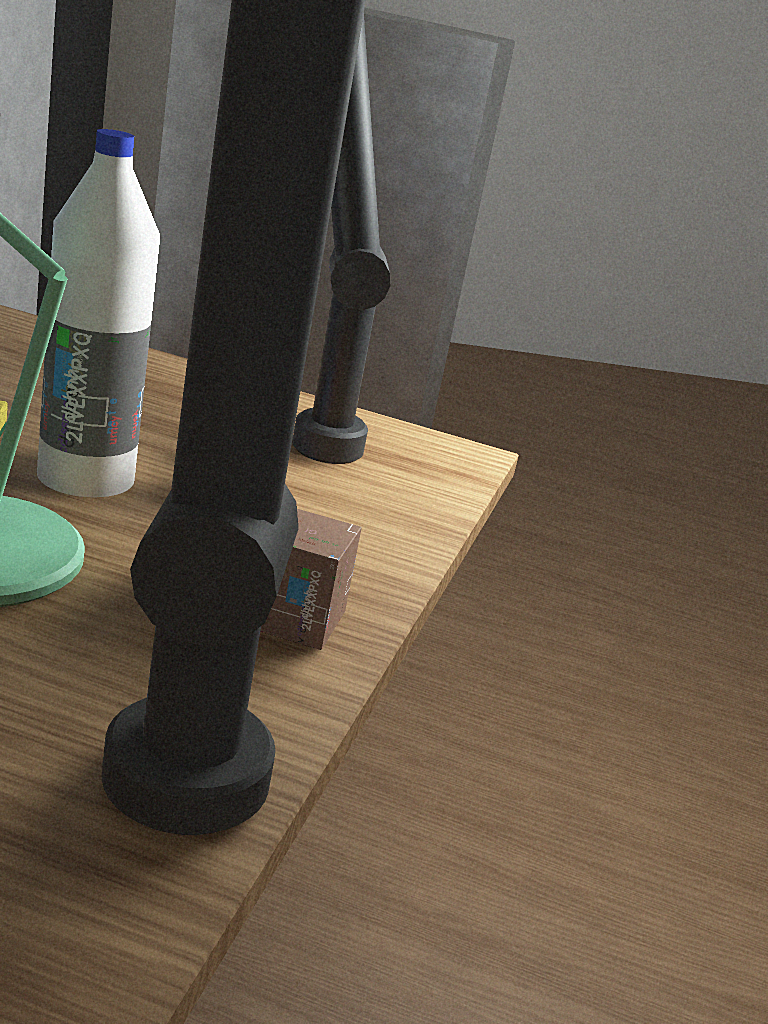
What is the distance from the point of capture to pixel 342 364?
1206mm

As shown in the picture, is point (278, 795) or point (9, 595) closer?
point (278, 795)

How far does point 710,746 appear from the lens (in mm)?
2000

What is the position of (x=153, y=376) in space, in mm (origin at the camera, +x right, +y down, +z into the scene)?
(-264, -155, 1371)

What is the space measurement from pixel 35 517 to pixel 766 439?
2922 millimetres

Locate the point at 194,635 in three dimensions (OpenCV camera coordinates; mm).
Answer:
(-103, 67, 653)

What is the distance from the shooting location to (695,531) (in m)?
2.81

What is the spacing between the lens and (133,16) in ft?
10.71

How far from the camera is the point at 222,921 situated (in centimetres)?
65.1

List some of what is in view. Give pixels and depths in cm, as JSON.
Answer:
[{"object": "bottle", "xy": [99, 328], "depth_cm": 100.4}]

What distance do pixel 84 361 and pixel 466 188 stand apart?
1615 mm

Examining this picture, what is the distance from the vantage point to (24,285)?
2709 millimetres

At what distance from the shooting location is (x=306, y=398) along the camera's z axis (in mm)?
1398

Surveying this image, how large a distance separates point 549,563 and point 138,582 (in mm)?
1933

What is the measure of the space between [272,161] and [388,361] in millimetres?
2116

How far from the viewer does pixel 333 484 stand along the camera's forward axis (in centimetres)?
119.4

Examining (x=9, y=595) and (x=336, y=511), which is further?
(x=336, y=511)

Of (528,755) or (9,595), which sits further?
(528,755)
